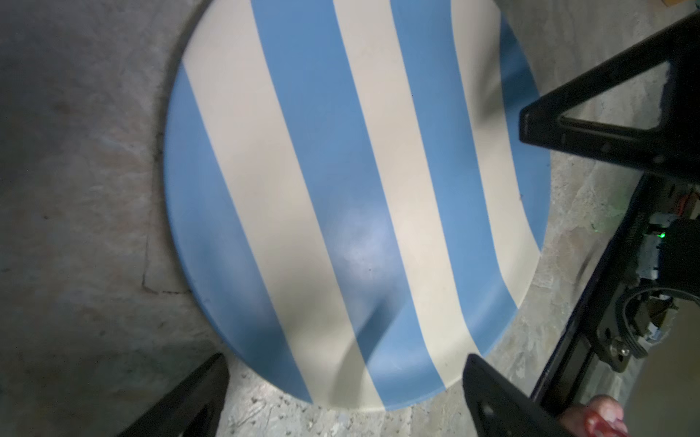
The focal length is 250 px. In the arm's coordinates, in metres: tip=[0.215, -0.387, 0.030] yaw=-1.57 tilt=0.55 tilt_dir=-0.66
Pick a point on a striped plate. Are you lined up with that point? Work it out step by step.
Striped plate: pixel (358, 185)
Spot straight below the gripper: (326, 340)
Gap right in the image: about 0.016 m
Gap up in the image: about 0.067 m
Image right, in the arm's axes = (cos(yaw), sin(yaw)) = (cos(-1.57), sin(-1.57)) = (0.001, -1.000)
Image up, in the arm's axes = (-sin(yaw), cos(yaw)) = (1.000, 0.001)
Move = gap right * image right + gap up * image up = 0.016 * (0.001, -1.000) + 0.067 * (1.000, 0.001) = (0.067, -0.016) m
Target = tip + move = (0.215, -0.387) + (0.067, -0.016) = (0.282, -0.403) m
Length of the move = sqrt(0.067^2 + (-0.016)^2) = 0.069 m
Lined up (within 0.02 m)? 0.069 >= 0.02, so no
